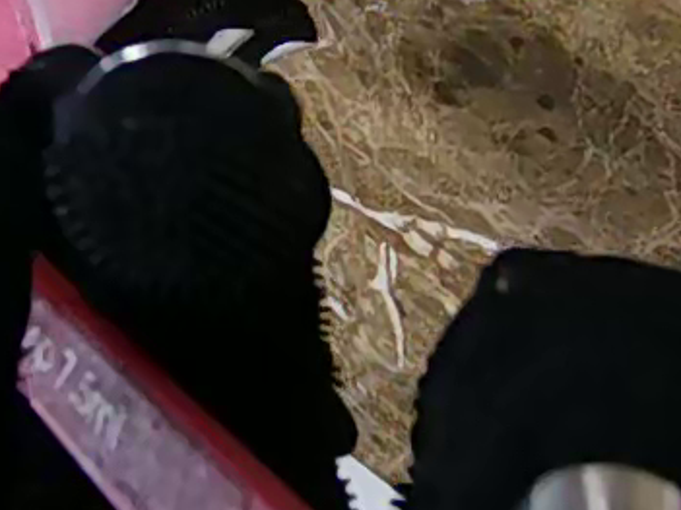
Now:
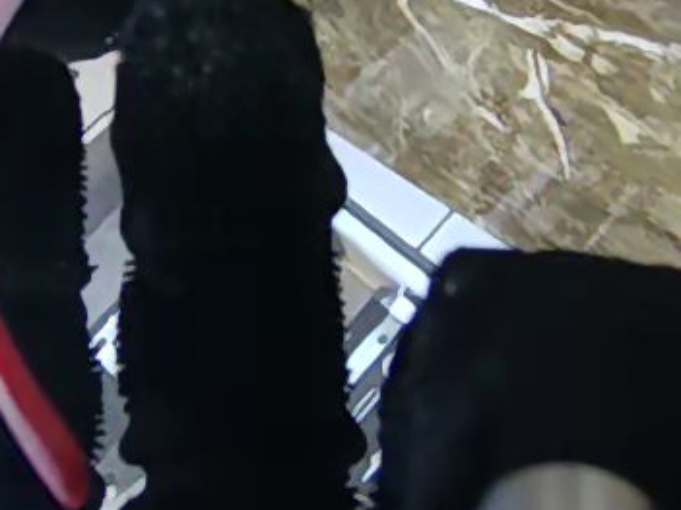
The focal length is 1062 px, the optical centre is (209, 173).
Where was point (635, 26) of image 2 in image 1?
[480, 225]
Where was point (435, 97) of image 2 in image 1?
hidden
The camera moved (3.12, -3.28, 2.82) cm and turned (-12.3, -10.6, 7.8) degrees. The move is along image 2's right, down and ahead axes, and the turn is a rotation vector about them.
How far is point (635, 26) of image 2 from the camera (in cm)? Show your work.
Same point in image 1: (480, 225)
Lens distortion: small
Without the rotation = (480, 225) rotated by (12.3, 10.6, -7.8) degrees = (698, -64)
Shift in y = -64 - 26 = -90 px
Pixels from centre = -64 - 173 = -237 px
Depth = (focal length × move down - pixels from centre × move ahead) / shift = (1062 × (-3.28) - (-237) × 2.82) / (-90) = (-3483.36 - (-668.34)) / (-90) = -2815.02 / (-90) = 31.3 cm
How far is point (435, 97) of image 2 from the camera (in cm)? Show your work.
Same point in image 1: hidden, so can't triangulate
Depth ≈ 45.1 cm
